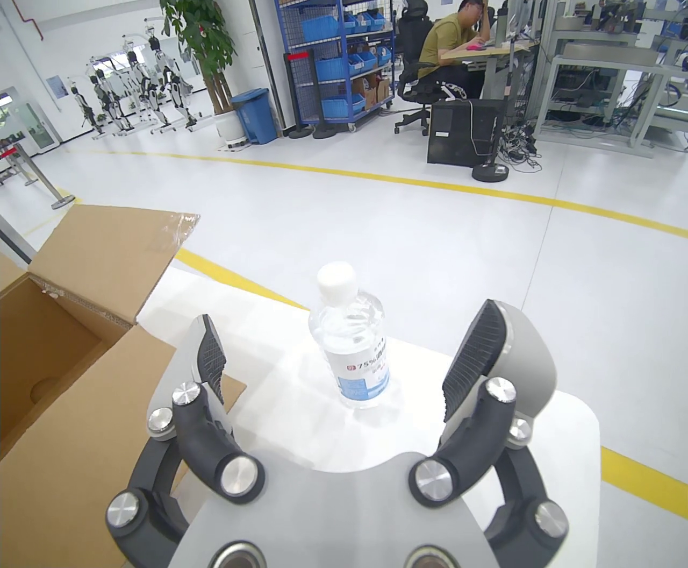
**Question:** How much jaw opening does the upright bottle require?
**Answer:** 5.9cm

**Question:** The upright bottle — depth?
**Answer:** 21.5cm

